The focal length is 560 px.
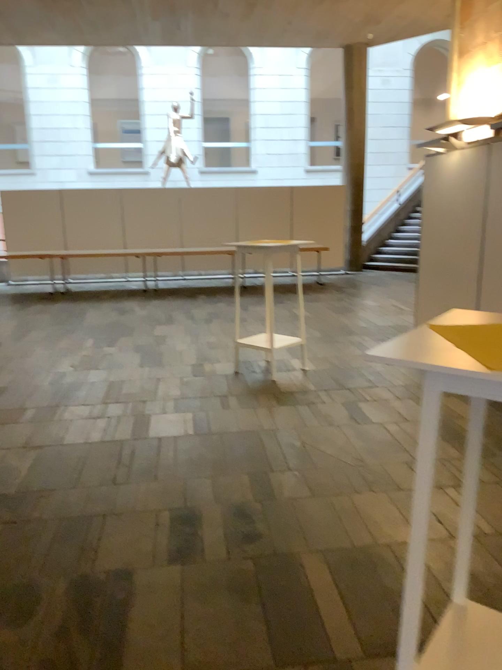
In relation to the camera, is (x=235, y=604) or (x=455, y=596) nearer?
(x=455, y=596)

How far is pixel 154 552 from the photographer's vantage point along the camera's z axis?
2461 millimetres

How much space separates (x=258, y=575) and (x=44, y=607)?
33.1 inches

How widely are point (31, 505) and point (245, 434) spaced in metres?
1.40

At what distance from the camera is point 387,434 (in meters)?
3.68

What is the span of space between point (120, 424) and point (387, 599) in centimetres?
233

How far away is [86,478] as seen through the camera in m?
3.14

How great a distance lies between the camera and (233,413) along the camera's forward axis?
4.11m

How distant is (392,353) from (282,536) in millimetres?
1683

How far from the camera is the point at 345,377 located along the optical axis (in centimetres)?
489

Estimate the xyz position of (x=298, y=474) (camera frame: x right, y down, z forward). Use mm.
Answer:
(260, 795, 3156)

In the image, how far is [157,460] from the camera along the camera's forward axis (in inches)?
132

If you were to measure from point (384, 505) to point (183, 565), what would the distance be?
3.48ft

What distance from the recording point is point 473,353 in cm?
115

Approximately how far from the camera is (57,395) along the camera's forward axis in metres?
4.55

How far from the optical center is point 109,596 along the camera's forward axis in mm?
2184

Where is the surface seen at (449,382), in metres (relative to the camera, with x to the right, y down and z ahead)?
(0.37, 0.09, 1.04)

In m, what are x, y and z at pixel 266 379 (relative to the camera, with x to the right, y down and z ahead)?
(0.13, 0.40, 4.81)

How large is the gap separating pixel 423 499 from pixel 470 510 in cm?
47
